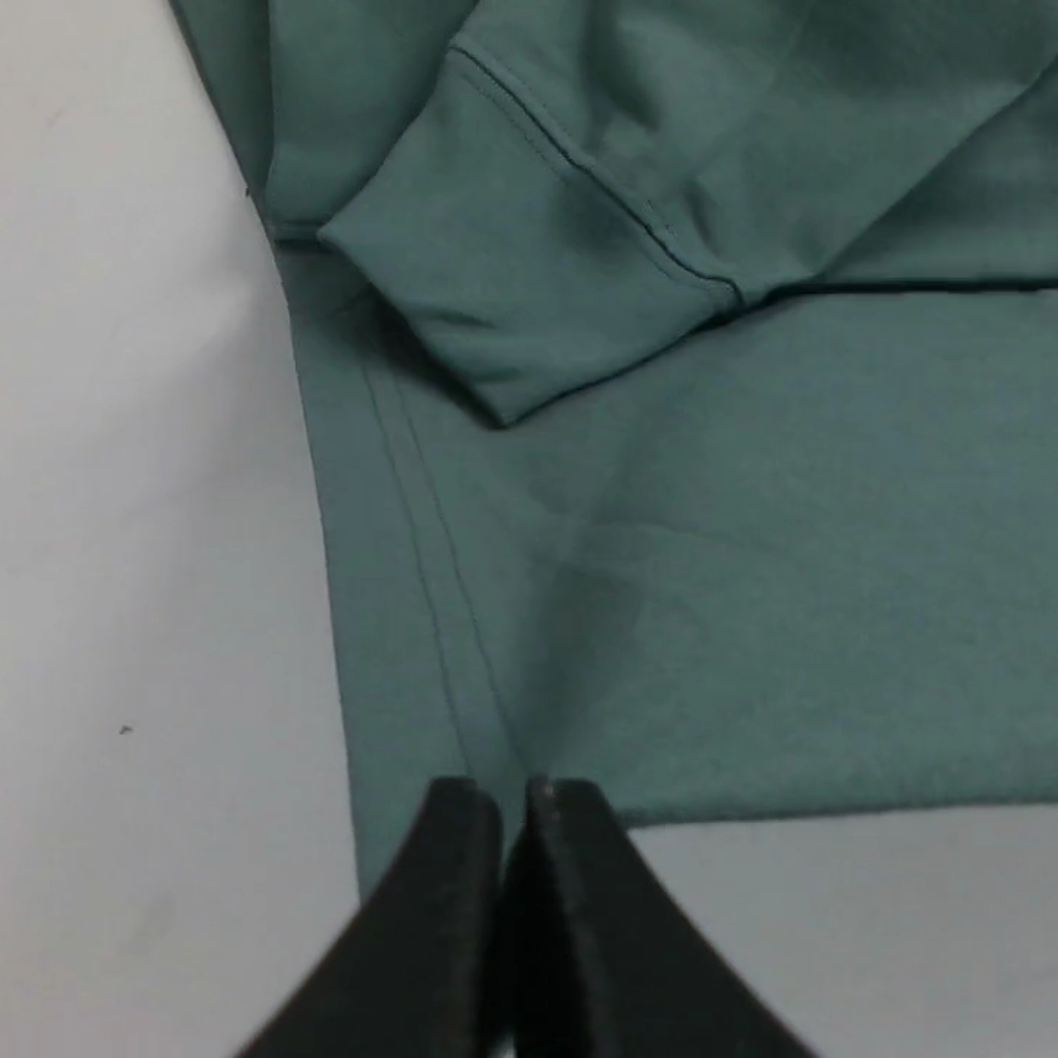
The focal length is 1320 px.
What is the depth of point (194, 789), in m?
0.336
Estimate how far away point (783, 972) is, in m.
0.295
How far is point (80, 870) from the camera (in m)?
0.343
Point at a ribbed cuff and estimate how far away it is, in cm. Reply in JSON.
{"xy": [540, 288], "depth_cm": 31.7}
